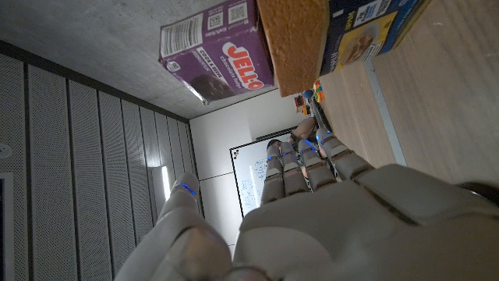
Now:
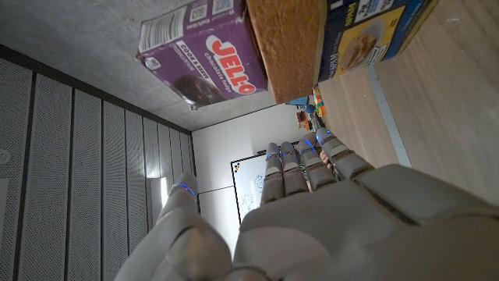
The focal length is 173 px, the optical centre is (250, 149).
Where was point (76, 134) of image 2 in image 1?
[74, 126]
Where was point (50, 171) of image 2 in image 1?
[52, 163]
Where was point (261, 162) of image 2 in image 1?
[260, 149]
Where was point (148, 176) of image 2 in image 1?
[149, 165]
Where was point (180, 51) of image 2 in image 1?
[199, 55]
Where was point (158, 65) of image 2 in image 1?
[178, 67]
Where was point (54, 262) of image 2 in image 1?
[66, 249]
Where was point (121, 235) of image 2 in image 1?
[127, 222]
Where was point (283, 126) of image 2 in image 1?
[281, 111]
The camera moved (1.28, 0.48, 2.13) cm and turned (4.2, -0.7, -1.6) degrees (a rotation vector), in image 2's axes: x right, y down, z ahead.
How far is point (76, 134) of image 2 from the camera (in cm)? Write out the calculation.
In image 1: (74, 126)
Lens distortion: small
With the camera's turn undone = (74, 126) rotated by (-4.2, 0.7, 1.6) degrees = (80, 134)
Shift in x = 80 - 76 = 4 px, too small to triangulate
Depth ≈ 133.4 cm
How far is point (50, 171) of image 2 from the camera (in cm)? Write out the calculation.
In image 1: (52, 163)
Lens distortion: small
With the camera's turn undone = (52, 163) rotated by (-4.2, 0.7, 1.6) degrees = (55, 170)
Shift in x = 55 - 50 = 5 px, too small to triangulate
Depth ≈ 115.2 cm
